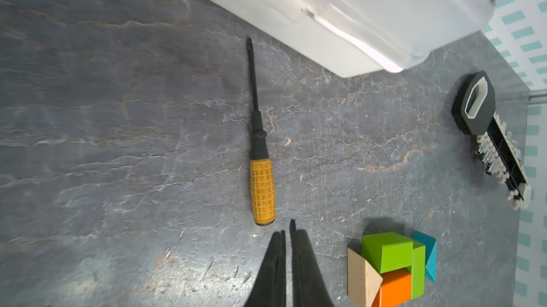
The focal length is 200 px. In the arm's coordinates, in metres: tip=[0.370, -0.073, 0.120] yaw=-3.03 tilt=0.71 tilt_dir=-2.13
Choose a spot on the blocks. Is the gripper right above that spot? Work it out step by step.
Blocks: at (392, 268)
Spot straight below the gripper: (233, 197)
Error right in the picture ≈ 0.186 m
Error up in the picture ≈ -0.095 m
Picture right, in the arm's axes = (cos(yaw), sin(yaw)) = (cos(-3.03), sin(-3.03)) = (-0.994, -0.111)
Picture up, in the arm's axes = (-sin(yaw), cos(yaw)) = (0.111, -0.994)
Move = error right × picture right + error up × picture up = 0.186 × (-0.994, -0.111) + (-0.095) × (0.111, -0.994) = (-0.195, 0.074) m
New position = tip + move = (0.370, -0.073) + (-0.195, 0.074) = (0.175, 0.001) m
Distance to move = √((-0.195)² + 0.074²) = 0.209 m
Lined up (within 0.02 m)? 0.209 ≥ 0.02, so no
